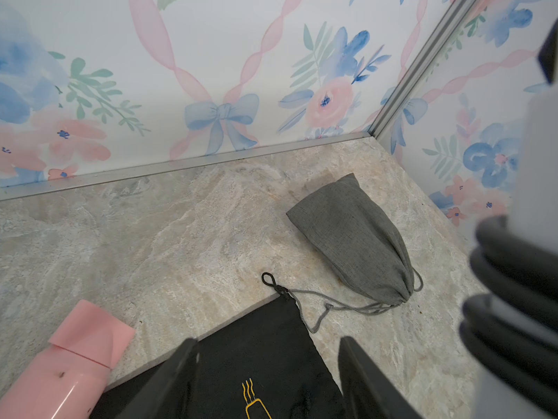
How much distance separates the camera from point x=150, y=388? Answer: Its depth is about 0.07 m.
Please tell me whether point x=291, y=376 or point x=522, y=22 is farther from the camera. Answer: Point x=522, y=22 is further.
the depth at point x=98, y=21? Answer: Depth: 0.26 m.
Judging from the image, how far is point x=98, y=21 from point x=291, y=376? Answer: It's about 0.45 m.
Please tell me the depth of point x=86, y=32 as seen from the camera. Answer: It's 0.26 m away.
